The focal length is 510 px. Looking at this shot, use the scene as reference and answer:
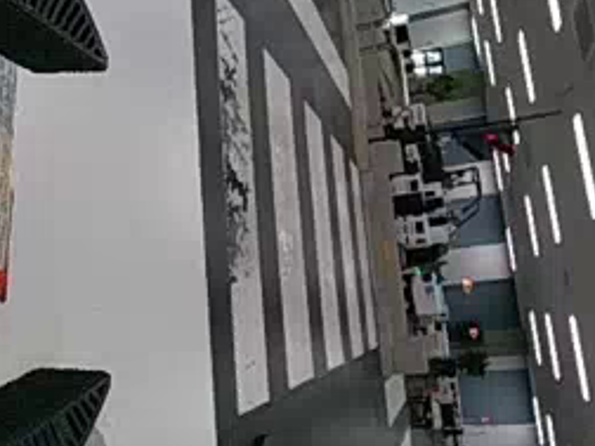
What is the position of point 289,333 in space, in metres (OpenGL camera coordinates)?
(-0.051, -0.690, -3.200)

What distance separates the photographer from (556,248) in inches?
328.82

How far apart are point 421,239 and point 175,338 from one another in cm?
902.7

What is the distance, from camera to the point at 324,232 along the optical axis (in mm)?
4442

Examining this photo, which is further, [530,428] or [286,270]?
[530,428]

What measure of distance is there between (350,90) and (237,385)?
521.5cm

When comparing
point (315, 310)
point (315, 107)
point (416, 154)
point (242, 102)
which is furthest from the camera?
point (416, 154)

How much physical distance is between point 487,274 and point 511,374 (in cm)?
248.1

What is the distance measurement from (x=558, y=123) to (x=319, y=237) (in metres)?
4.623

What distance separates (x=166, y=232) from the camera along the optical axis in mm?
567

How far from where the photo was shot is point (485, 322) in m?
12.755

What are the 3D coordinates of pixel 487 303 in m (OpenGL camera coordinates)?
(4.734, -1.999, -12.759)

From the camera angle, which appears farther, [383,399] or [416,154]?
[416,154]

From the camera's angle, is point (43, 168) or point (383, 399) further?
point (383, 399)

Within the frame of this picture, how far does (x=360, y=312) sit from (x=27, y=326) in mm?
5227

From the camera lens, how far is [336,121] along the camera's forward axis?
221.96 inches

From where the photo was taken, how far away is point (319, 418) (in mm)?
3588

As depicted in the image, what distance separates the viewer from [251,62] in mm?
3214

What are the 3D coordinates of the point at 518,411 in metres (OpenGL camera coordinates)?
(5.376, -4.603, -12.458)

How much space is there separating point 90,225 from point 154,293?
0.114m

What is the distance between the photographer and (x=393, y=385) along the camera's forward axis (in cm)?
704.9

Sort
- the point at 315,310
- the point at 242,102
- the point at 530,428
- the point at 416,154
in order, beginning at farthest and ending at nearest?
1. the point at 530,428
2. the point at 416,154
3. the point at 315,310
4. the point at 242,102

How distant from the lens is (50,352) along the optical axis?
1.272 feet
